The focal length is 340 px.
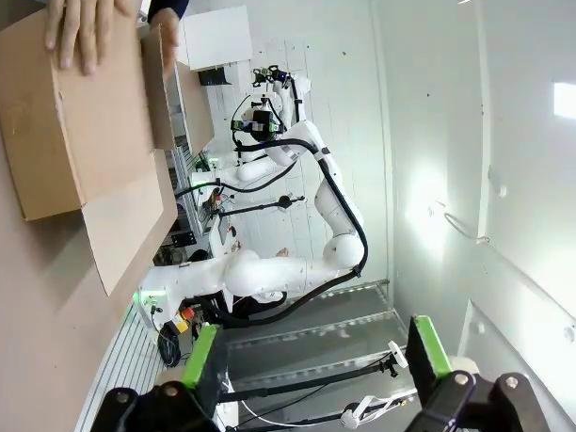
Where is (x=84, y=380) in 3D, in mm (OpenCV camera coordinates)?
(-275, 220, 364)

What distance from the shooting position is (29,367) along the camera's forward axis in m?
0.278

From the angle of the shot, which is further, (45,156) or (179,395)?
(45,156)

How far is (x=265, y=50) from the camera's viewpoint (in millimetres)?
2303

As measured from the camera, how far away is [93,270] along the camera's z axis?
0.445 metres

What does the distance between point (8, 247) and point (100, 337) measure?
0.202m

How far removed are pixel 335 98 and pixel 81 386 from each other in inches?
102.39

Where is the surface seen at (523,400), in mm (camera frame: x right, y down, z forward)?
(68, 53, 71)

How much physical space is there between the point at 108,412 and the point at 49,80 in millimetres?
333

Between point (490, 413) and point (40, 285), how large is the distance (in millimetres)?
441

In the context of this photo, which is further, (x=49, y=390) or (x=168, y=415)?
(x=49, y=390)

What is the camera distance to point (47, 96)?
27.4 cm

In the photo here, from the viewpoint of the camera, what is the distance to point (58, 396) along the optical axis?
0.308m

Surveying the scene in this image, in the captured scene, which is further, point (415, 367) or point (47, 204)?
point (47, 204)

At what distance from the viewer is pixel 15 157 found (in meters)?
0.295

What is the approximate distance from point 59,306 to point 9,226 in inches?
4.84

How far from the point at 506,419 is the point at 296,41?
2.656m

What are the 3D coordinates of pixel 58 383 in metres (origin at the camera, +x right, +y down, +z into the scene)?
(-0.283, 0.204, 0.316)

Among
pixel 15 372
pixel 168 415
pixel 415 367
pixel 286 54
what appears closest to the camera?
pixel 168 415

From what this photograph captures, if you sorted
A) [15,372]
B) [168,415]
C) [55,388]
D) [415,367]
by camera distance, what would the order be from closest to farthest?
[168,415]
[415,367]
[15,372]
[55,388]

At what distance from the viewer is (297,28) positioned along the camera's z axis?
2.316m

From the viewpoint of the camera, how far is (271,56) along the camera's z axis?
2.329 metres

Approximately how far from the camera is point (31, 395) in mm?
265
